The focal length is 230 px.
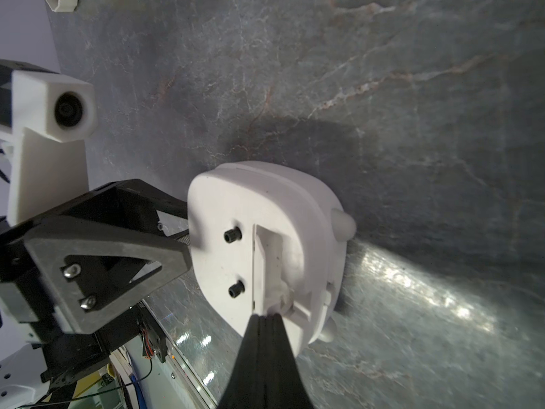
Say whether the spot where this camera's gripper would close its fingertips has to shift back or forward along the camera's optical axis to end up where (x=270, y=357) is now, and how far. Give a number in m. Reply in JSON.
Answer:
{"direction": "back", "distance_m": 0.025}

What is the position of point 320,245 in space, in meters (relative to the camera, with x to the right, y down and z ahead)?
(0.021, 0.017, 0.104)

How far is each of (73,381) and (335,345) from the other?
1.466 feet

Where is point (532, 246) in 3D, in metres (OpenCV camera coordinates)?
(0.084, 0.013, 0.079)

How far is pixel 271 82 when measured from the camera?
125 millimetres

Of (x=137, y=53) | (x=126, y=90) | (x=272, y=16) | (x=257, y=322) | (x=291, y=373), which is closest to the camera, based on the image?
(x=291, y=373)

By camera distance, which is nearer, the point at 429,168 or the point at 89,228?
the point at 429,168

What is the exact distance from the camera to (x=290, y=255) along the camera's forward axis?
100 mm

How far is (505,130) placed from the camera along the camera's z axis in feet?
0.25

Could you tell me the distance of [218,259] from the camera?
13.1 centimetres

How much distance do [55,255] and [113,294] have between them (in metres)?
0.04

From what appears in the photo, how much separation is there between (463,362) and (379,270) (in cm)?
4.5

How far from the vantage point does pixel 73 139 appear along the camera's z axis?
12.0 centimetres

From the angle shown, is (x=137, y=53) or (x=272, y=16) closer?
(x=272, y=16)

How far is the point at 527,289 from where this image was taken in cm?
8.3

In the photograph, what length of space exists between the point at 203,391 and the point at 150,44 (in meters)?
0.40

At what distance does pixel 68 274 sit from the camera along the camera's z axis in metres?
0.12

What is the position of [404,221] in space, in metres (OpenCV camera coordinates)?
(0.056, 0.007, 0.101)

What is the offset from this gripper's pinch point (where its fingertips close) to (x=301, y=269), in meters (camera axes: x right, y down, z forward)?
(0.016, -0.023, 0.002)

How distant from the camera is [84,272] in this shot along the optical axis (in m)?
0.12

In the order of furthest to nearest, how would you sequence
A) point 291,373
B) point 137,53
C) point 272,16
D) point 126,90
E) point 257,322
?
point 126,90 → point 137,53 → point 272,16 → point 257,322 → point 291,373

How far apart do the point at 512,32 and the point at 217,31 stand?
0.14 metres

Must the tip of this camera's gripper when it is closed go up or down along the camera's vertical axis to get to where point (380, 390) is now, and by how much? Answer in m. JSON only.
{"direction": "down", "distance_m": 0.046}

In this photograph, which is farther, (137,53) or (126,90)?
(126,90)

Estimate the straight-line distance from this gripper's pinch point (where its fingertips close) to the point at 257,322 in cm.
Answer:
1.2

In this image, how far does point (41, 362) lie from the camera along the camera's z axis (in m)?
0.33

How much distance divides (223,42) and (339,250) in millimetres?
134
